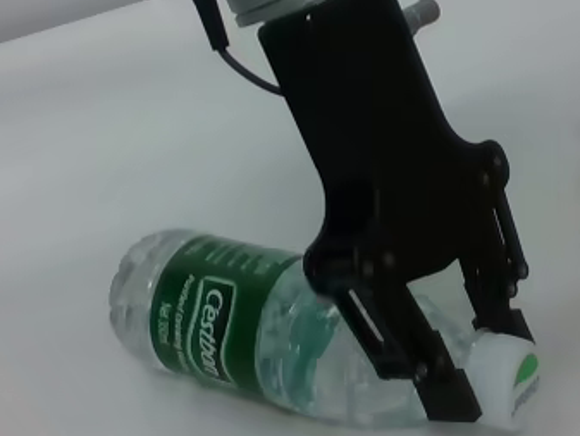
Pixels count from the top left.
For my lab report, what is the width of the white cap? 24 millimeters
